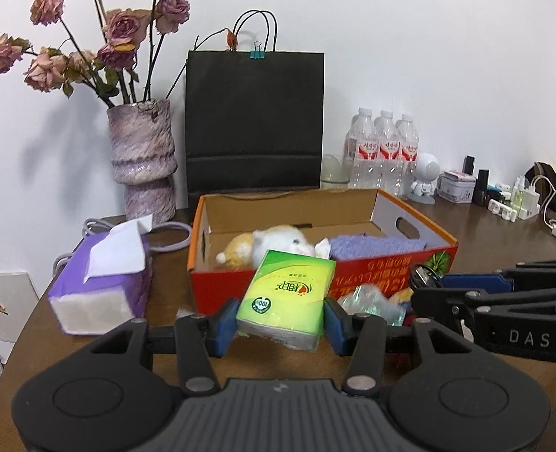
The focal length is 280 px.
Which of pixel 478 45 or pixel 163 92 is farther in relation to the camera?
pixel 478 45

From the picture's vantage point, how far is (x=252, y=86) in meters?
0.442

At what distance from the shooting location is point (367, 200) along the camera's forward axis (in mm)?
499

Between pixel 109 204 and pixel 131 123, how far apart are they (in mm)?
251

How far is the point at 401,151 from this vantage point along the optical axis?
0.606m

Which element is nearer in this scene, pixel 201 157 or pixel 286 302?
pixel 286 302

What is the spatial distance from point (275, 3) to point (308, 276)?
0.596 m

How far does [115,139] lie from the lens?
16.17 inches

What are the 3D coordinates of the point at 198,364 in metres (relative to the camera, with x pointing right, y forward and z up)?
(-0.022, 0.067, -0.038)

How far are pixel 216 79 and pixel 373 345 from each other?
1.552 ft

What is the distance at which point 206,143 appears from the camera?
45.8 cm

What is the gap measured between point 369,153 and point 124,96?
515 millimetres

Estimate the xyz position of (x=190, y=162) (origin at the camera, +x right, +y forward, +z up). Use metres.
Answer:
(-0.153, 0.460, 0.113)

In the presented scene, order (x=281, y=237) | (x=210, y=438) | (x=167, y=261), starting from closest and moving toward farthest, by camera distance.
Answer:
(x=210, y=438), (x=281, y=237), (x=167, y=261)

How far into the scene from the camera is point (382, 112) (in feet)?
1.908

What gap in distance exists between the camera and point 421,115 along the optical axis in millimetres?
631

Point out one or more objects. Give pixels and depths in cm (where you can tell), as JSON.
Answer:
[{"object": "white-and-yellow plush toy", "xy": [272, 244]}, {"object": "black paper bag", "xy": [254, 120], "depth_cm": 46.4}, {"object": "lilac cloth", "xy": [375, 244]}, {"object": "red cardboard box", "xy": [356, 276], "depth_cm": 27.8}, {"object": "green tissue pack", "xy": [288, 295], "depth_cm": 14.5}, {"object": "purple tissue box", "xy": [102, 278], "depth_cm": 22.8}]

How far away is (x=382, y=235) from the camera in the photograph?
47.3 cm
